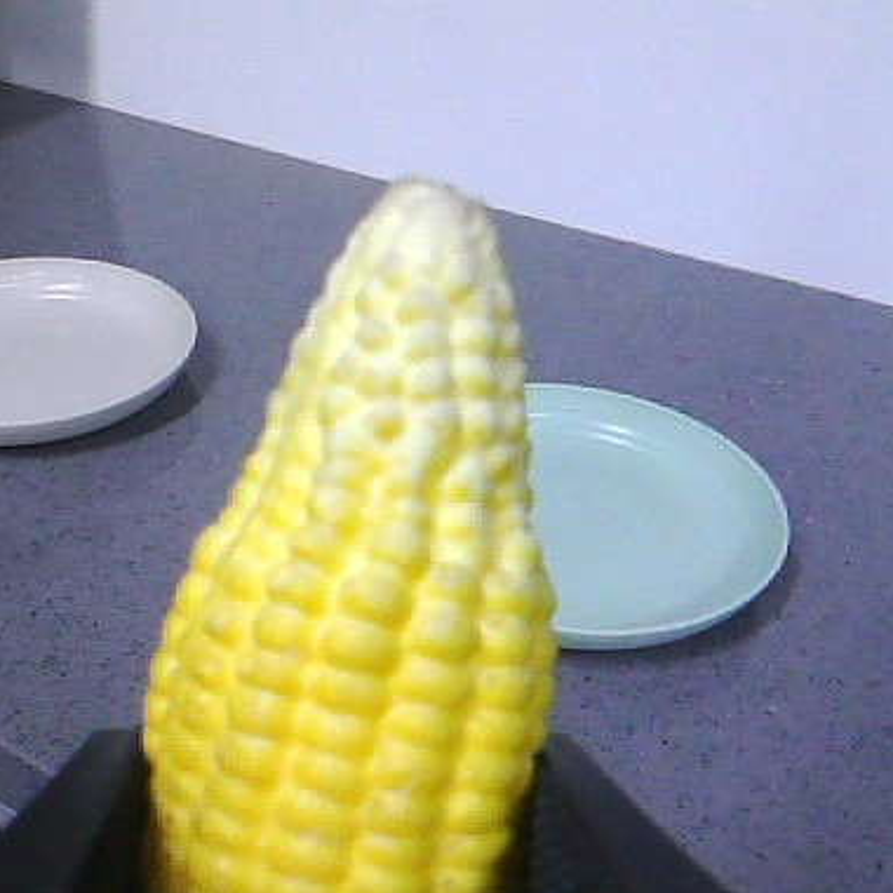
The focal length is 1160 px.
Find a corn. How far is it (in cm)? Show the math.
Pixel: (353, 668)
Edge pixels: (163, 644), (552, 679)
Span in the image = sqrt((552 - 163)^2 + (679 - 644)^2) = 391 px
True span: about 3.7 cm
Distance = focal length * true span / span in the image = 1160 * 3.7 / 391 = 11.0 cm
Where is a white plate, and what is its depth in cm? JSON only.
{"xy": [10, 351], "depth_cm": 72.1}
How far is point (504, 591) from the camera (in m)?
0.10
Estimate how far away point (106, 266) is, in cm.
76.5
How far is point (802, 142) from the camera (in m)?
0.77
